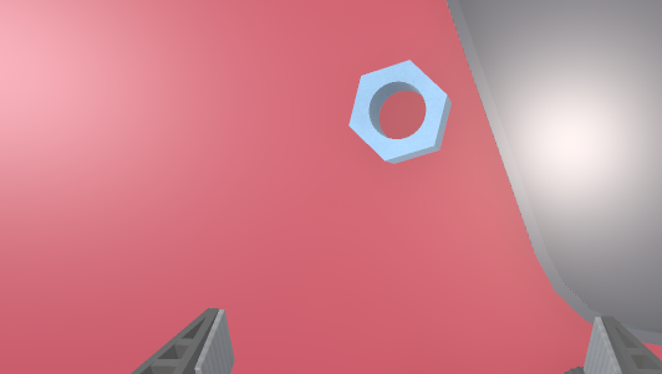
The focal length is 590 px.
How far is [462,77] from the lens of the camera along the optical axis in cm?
26.4

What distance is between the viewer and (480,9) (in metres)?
0.260

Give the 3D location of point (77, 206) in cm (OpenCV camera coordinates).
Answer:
(-12.8, 1.0, 32.1)

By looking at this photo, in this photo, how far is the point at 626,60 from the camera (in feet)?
0.790

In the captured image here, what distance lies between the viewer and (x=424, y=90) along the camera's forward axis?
249mm

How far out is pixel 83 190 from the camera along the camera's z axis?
12.59 inches

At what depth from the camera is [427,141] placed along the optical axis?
24.8 cm

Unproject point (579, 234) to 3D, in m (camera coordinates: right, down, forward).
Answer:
(0.107, 0.020, 0.245)

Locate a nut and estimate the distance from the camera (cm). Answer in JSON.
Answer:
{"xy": [376, 97], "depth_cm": 26.1}

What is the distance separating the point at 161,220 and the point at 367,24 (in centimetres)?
14.0

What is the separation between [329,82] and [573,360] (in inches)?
6.60

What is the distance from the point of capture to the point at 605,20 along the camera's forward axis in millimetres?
244

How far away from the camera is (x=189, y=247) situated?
11.88 inches
